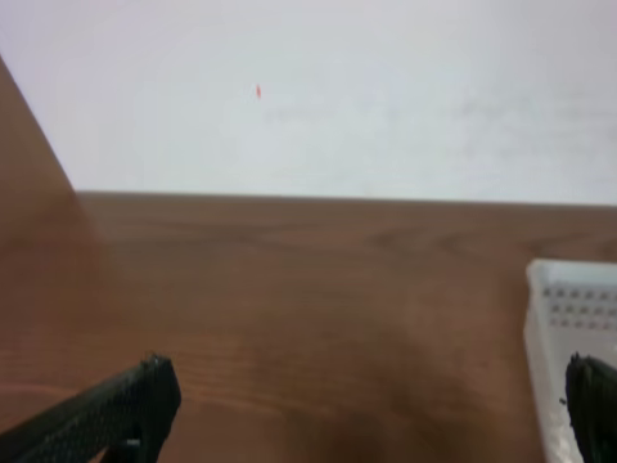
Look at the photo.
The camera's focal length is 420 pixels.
the basket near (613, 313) horizontal side vs hand ... right
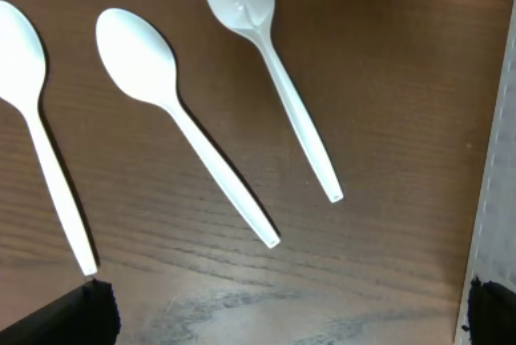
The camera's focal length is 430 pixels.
the white plastic utensil near (11, 56) horizontal side vs hand ... left
